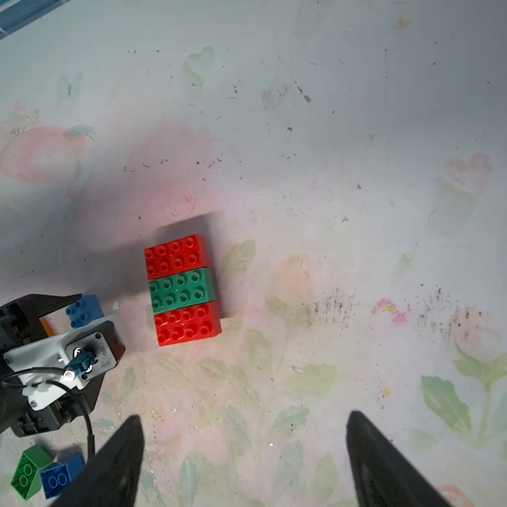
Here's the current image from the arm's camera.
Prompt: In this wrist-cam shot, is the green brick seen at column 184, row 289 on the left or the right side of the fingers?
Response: Left.

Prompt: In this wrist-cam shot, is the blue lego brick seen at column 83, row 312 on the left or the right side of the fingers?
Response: Left.

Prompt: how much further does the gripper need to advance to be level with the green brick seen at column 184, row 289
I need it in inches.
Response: 7 in.

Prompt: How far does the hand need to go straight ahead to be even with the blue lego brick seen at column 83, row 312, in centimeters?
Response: 21 cm.

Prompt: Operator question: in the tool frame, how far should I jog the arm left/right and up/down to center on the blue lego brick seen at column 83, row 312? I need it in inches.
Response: 7 in to the left / 4 in down.

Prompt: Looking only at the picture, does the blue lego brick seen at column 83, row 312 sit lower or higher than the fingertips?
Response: Higher.

